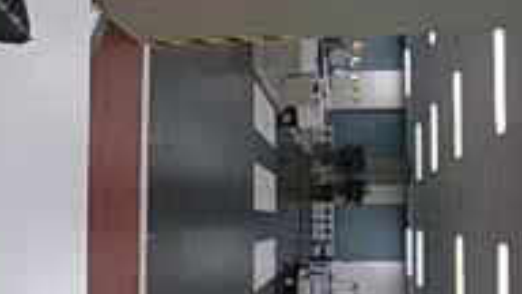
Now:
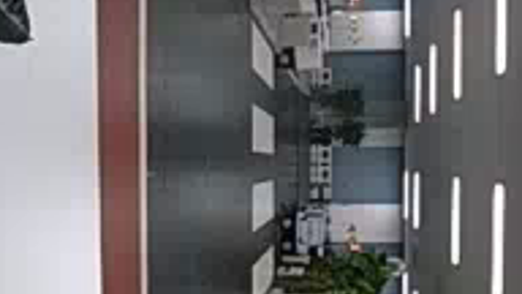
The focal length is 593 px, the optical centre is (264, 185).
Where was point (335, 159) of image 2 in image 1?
[337, 216]
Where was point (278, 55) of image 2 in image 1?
[280, 114]
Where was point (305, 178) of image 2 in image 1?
[308, 235]
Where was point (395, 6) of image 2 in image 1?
[395, 66]
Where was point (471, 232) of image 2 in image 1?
[476, 292]
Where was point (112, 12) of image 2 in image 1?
[116, 76]
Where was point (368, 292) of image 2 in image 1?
out of view
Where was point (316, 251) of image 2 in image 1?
out of view
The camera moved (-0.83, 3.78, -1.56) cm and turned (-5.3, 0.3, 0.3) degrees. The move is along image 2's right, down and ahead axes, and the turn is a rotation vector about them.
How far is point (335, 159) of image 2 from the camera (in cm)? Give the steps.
In image 1: (337, 216)
Lens distortion: small
Without the rotation = (337, 216) rotated by (5.3, -0.3, -0.3) degrees = (334, 161)
Shift in y = 161 - 159 = 2 px, too small to triangulate
Depth ~ 921.9 cm
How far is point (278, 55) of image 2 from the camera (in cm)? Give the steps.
In image 1: (280, 114)
Lens distortion: small
Without the rotation = (280, 114) rotated by (5.3, -0.3, -0.3) degrees = (277, 58)
Shift in y = 58 - 55 = 3 px, too small to triangulate
Depth ~ 817.2 cm
